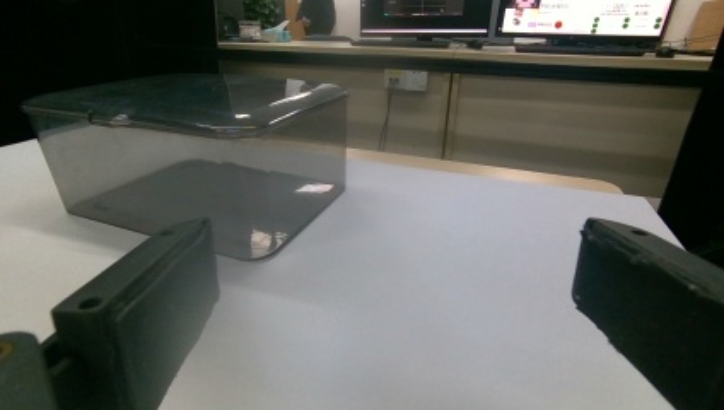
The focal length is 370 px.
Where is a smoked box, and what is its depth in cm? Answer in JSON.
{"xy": [197, 154], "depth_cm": 24.4}
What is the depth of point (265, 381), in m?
0.184
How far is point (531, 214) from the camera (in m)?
0.340
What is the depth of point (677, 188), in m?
1.034
